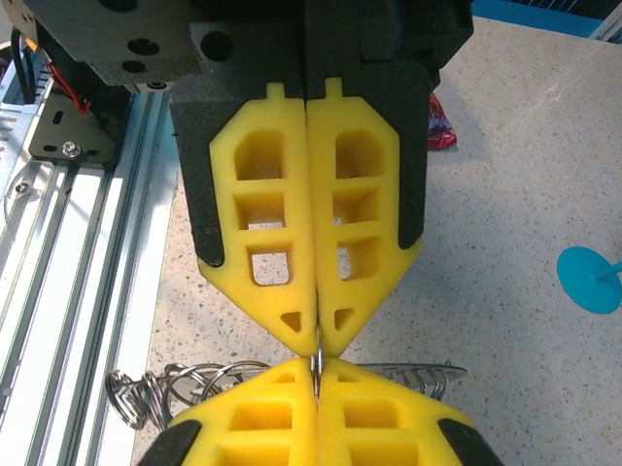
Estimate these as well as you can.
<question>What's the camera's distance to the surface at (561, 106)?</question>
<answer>521 mm</answer>
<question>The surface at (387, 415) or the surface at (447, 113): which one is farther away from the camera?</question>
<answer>the surface at (447, 113)</answer>
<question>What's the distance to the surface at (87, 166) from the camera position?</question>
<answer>336 mm</answer>
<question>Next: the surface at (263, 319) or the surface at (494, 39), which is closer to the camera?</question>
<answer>the surface at (263, 319)</answer>
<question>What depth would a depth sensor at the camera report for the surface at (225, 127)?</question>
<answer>77 mm</answer>
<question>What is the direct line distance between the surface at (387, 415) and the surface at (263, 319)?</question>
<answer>33 mm</answer>
